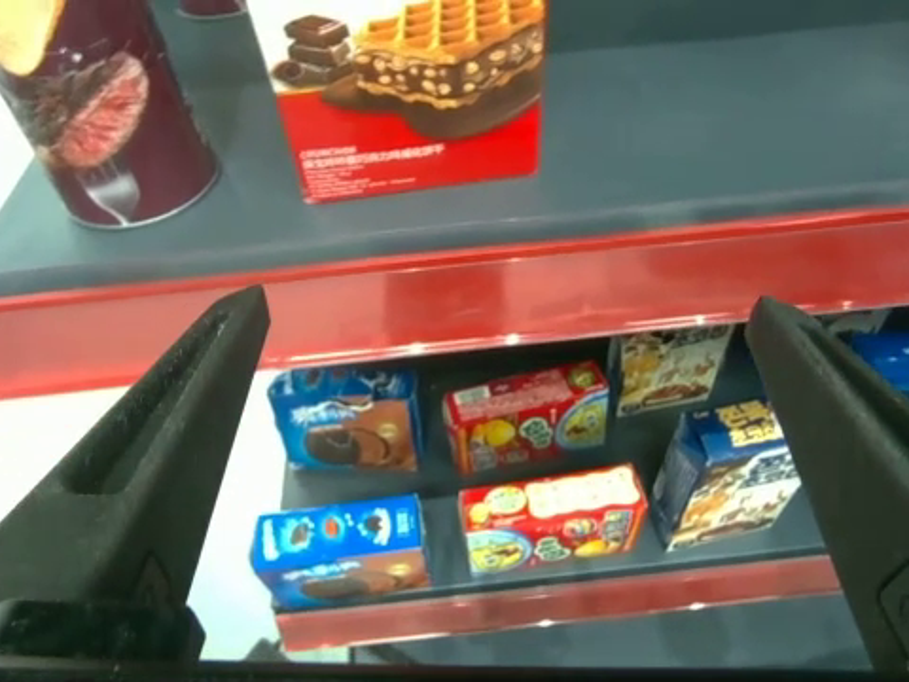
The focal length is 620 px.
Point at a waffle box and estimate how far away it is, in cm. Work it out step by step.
Location: (406, 78)
Edges: (277, 101), (538, 101)
Span in pixels = 538 - 277 = 261 px
True span ≈ 9.0 cm
Depth = focal length × true span / span in pixels = 620 × 9.0 / 261 = 21.4 cm
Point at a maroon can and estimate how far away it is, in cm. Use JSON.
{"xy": [72, 55], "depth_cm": 18.9}
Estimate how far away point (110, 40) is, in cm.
19.3
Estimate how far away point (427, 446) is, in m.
0.597
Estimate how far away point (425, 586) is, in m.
0.511
